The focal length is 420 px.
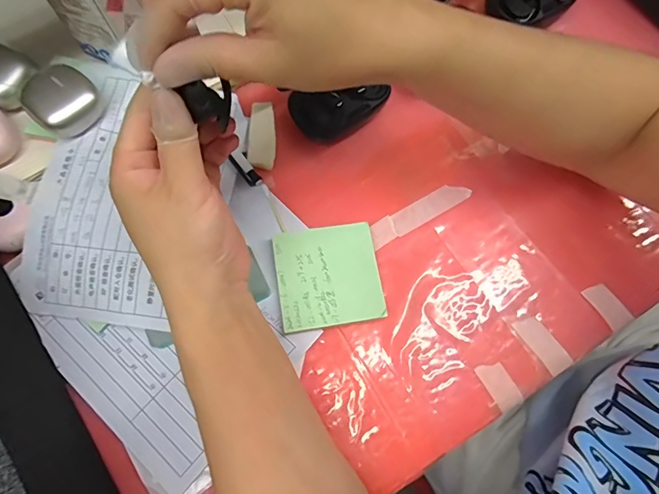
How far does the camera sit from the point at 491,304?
0.324 meters

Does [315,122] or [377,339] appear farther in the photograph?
[315,122]

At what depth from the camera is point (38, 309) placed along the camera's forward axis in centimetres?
31.6

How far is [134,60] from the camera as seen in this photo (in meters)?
0.204

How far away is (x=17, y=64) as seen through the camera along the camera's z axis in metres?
0.344

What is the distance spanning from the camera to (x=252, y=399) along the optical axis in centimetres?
23.0

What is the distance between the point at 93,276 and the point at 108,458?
0.126m

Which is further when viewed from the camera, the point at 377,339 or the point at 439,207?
the point at 439,207

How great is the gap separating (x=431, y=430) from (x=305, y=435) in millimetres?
102

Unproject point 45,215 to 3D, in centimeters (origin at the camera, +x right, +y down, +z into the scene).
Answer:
(-21.1, -2.3, 31.6)

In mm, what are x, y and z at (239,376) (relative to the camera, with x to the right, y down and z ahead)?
(-49, 70, 231)

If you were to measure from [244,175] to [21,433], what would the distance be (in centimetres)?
22.2

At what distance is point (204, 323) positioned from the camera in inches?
8.93

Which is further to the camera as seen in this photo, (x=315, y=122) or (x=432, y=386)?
(x=315, y=122)

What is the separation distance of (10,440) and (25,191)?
7.48 inches

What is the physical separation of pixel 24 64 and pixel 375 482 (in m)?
0.421

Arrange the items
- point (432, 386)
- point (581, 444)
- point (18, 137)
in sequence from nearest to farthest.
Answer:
point (581, 444) → point (432, 386) → point (18, 137)

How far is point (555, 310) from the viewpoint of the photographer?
32.2 centimetres

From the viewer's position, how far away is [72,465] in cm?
25.5

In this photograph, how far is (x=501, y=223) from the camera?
346 millimetres

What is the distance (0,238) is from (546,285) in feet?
1.366

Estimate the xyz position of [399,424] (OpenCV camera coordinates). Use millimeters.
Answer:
(49, 125, 297)

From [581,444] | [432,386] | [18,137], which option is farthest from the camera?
[18,137]
